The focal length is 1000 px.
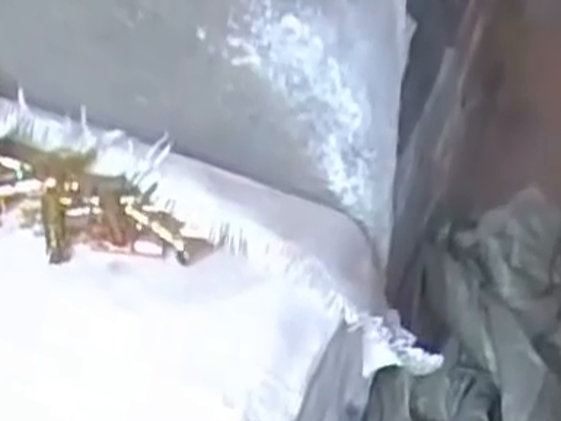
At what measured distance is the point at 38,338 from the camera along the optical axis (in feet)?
1.577

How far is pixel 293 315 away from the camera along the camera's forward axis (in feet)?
1.575

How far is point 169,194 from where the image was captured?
20.30 inches

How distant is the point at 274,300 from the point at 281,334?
0.060ft

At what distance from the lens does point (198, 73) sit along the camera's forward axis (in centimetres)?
52.9

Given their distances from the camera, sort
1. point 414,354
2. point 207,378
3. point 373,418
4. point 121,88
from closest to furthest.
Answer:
point 207,378, point 414,354, point 121,88, point 373,418

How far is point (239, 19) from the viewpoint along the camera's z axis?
1.646ft

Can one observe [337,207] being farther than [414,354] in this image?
Yes

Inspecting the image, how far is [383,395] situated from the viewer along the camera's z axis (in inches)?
25.63

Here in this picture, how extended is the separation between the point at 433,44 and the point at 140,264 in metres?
0.352

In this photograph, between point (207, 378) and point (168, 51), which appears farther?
point (168, 51)

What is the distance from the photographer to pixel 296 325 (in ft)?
1.563

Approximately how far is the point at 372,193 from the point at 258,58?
0.102m

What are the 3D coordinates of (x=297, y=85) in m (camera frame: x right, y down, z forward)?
(0.009, -0.065, 0.522)

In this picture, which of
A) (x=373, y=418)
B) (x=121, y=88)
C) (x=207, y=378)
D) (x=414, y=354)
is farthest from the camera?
(x=373, y=418)

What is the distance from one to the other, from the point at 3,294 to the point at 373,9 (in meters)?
0.234

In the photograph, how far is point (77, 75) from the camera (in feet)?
1.793

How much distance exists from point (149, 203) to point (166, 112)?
2.28 inches

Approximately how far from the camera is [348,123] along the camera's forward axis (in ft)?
1.765

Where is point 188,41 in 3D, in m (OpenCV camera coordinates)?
(-0.047, -0.087, 0.515)

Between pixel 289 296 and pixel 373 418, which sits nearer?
pixel 289 296

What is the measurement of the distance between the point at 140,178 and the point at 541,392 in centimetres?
31.1

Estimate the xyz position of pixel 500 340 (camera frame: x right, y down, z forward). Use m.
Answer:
(0.152, 0.090, 0.690)
